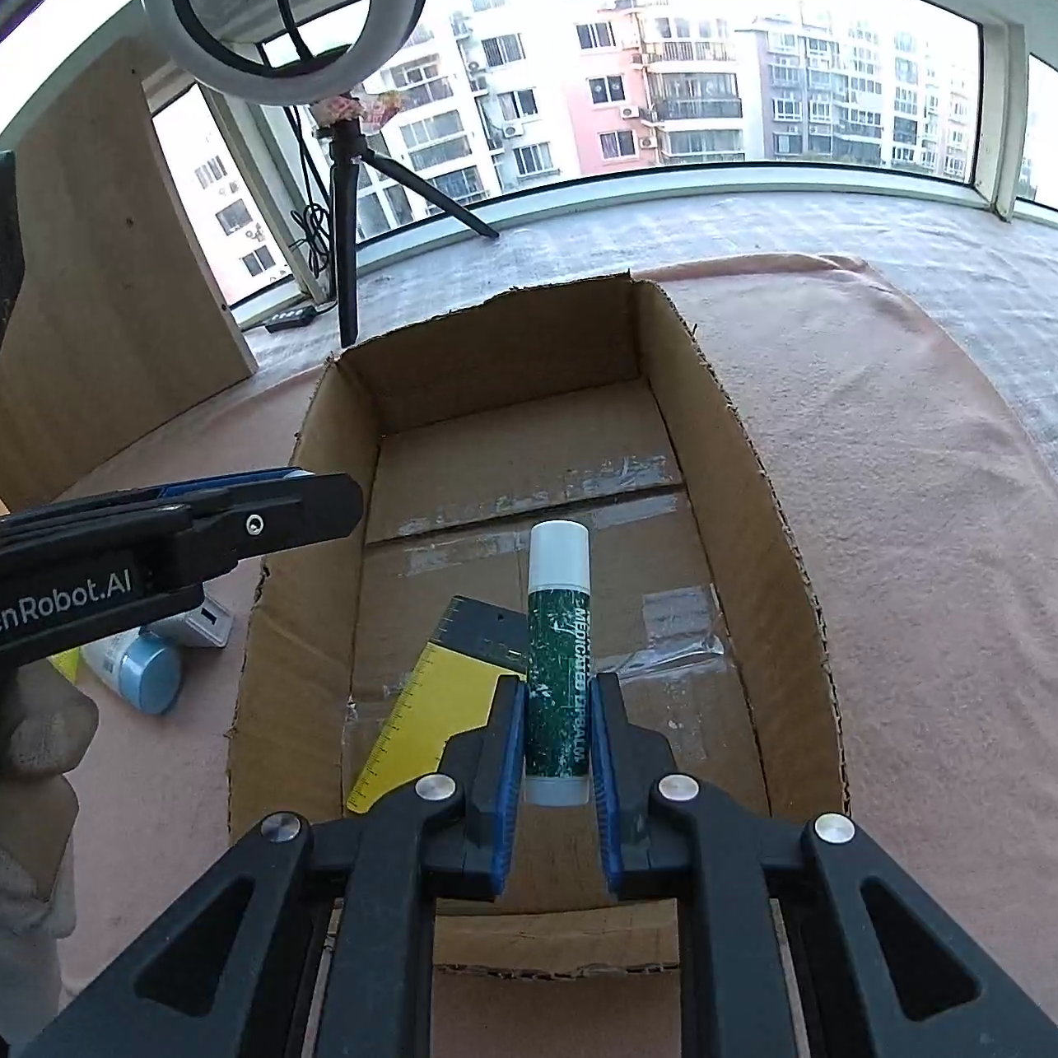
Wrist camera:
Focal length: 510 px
### Would taping a card over the right half of the image leave the blue lid mostly uncovered?
yes

### Putting the blue lid into the spot the green-white tube currently occupies means moving it which way in the image, right or left?
right

### If the green-white tube were perfectly sharp in this shot, would any blur on the blue lid come from it being in front of the focus or behind the focus?
behind the focus

### Considering only the green-white tube and the blue lid, is the blue lid in the background or the foreground?
the background

